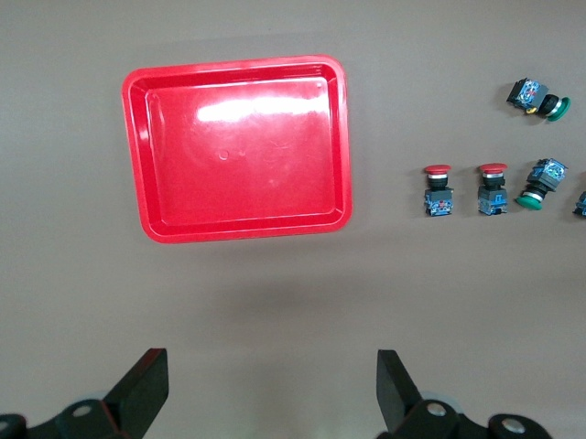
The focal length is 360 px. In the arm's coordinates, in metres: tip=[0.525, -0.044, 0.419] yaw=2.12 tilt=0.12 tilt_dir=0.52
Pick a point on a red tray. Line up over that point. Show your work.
Red tray: at (241, 155)
Spot straight below the gripper: (290, 208)
Offset right in the image ≈ -0.077 m
Offset up in the image ≈ 0.087 m
Image right, in the arm's axes = (cos(yaw), sin(yaw)) = (cos(2.12), sin(2.12)) = (-0.522, 0.853)
Image up, in the arm's axes = (-sin(yaw), cos(yaw)) = (-0.853, -0.522)
Move = offset right × image right + offset up × image up = -0.077 × (-0.522, 0.853) + 0.087 × (-0.853, -0.522) = (-0.034, -0.111) m
Target = tip + move = (0.525, -0.044) + (-0.034, -0.111) = (0.491, -0.155) m
Length of the move = √((-0.034)² + (-0.111)²) = 0.116 m
Lined up to begin with (within 0.02 m)? 0.116 ≥ 0.02, so no
